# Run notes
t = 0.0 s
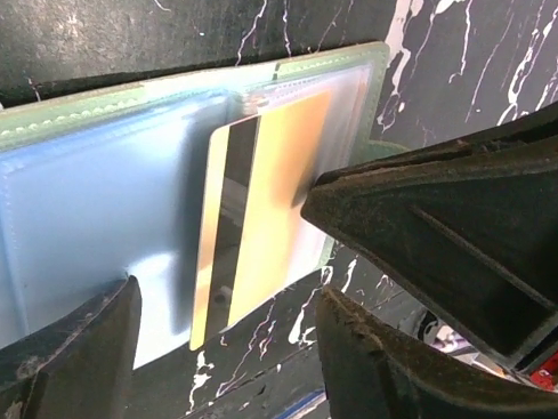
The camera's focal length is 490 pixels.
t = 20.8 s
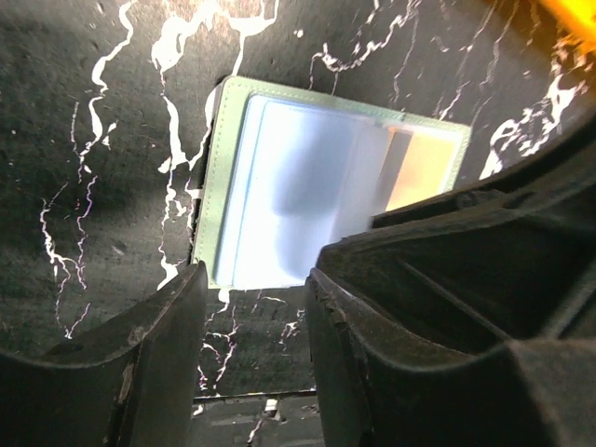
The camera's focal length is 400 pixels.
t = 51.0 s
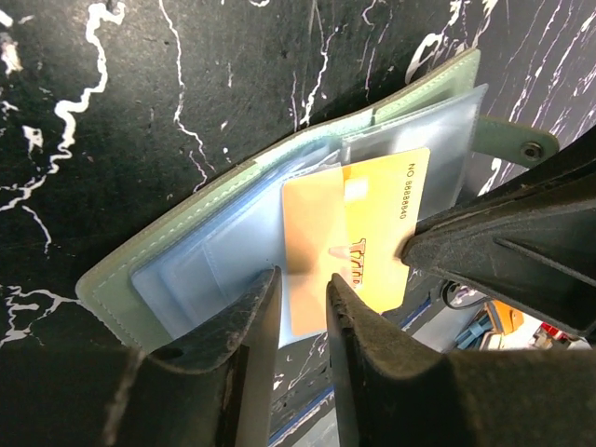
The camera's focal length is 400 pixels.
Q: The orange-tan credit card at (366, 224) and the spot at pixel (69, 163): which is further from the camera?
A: the orange-tan credit card at (366, 224)
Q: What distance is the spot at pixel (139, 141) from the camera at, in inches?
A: about 3.6 inches
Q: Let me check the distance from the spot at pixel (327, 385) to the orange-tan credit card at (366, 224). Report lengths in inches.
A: about 8.8 inches
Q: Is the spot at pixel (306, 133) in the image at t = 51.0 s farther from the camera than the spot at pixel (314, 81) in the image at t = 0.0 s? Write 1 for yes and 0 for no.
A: 0
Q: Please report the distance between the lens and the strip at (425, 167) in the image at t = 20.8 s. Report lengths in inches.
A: about 9.4 inches
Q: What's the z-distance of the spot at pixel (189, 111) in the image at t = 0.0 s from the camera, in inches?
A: about 5.1 inches
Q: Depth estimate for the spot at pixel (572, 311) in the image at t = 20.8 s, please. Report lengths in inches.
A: about 4.8 inches
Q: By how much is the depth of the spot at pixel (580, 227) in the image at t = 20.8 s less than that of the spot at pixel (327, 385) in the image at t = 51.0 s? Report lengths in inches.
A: 8.3 inches
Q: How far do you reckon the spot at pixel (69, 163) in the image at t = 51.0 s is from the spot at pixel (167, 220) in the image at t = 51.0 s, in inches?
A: about 1.1 inches
